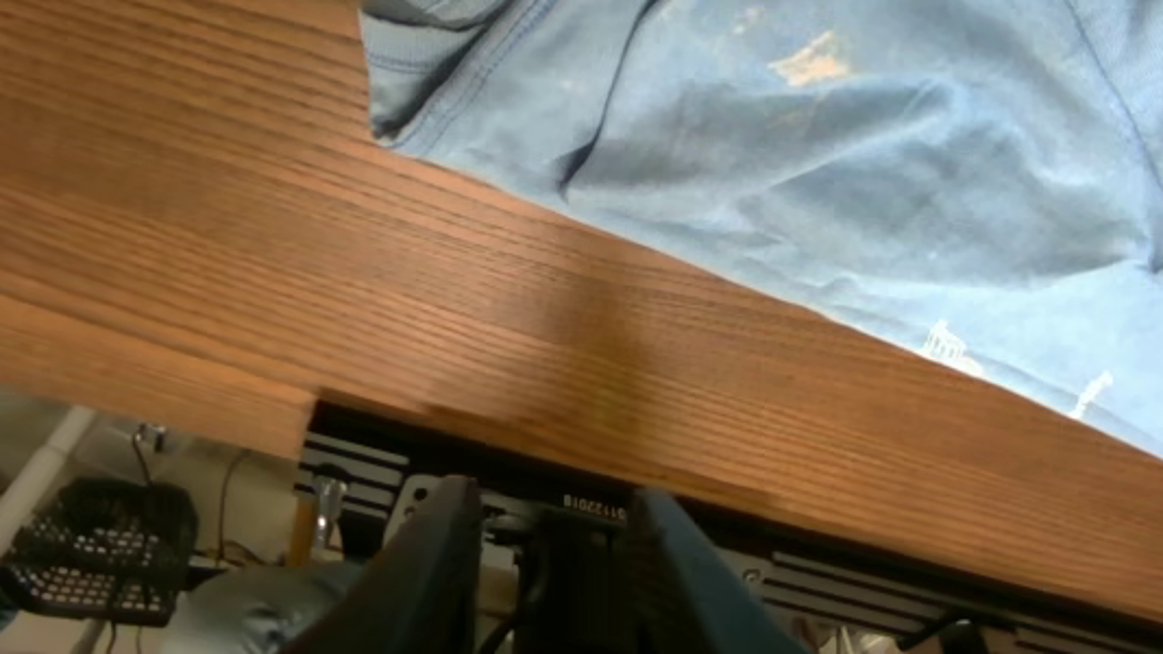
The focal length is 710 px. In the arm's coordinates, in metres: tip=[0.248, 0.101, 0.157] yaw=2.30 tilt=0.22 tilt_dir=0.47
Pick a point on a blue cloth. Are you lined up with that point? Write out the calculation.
Blue cloth: at (872, 83)
Spot straight below the gripper: (587, 47)
Error right in the picture ≈ 0.091 m
Error up in the picture ≈ -0.009 m
Picture right, in the arm's axes = (cos(yaw), sin(yaw)) = (cos(2.30), sin(2.30)) = (-0.666, 0.746)
Picture up, in the arm's axes = (-sin(yaw), cos(yaw)) = (-0.746, -0.666)
Move = error right · picture right + error up · picture up = 0.091 · (-0.666, 0.746) + (-0.009) · (-0.746, -0.666) = (-0.054, 0.074) m
Target = tip + move = (0.248, 0.101) + (-0.054, 0.074) = (0.194, 0.175) m
Length of the move = √((-0.054)² + 0.074²) = 0.092 m
Lined up (within 0.02 m)? 0.092 ≥ 0.02, so no
